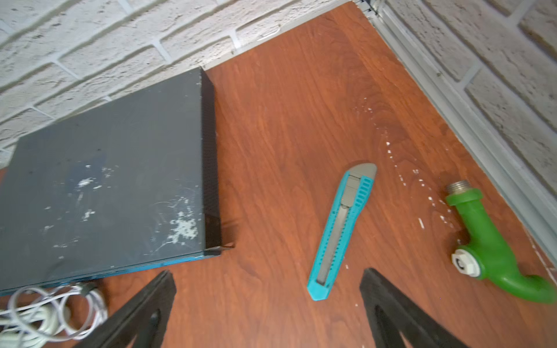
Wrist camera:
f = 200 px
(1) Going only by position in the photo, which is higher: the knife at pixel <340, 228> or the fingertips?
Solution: the knife at pixel <340, 228>
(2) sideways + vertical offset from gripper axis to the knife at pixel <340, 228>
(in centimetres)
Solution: right by 8.1 cm; down by 7.2 cm
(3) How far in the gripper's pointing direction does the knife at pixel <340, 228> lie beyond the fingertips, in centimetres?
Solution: 11.6 cm
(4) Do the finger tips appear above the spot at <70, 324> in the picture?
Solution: yes
